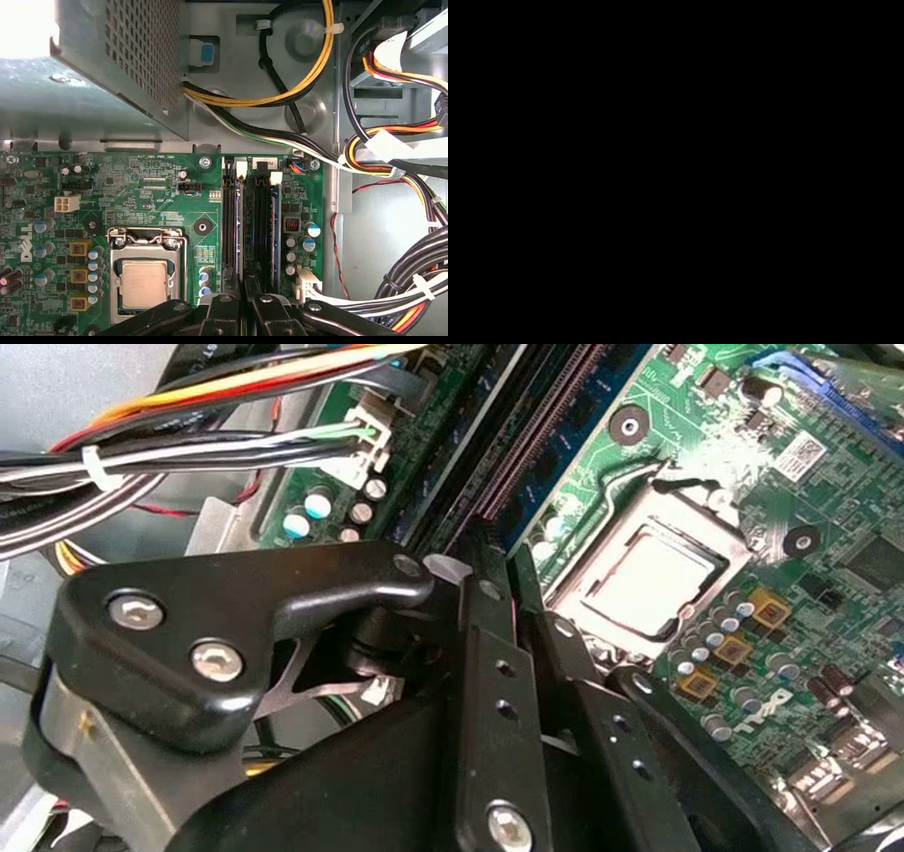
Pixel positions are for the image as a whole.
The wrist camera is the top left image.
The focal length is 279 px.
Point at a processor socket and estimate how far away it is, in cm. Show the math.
Position in the image: (143, 280)
Endpoints: (122, 285), (167, 285)
Size in the image = 167 - 122 = 45 px
Real size ~ 3.0 cm
Distance from the camera = focal length * real size / size in the image = 279 * 3.0 / 45 = 18.6 cm
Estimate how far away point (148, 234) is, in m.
0.187
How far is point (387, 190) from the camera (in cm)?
20.0
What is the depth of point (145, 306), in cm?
18.4
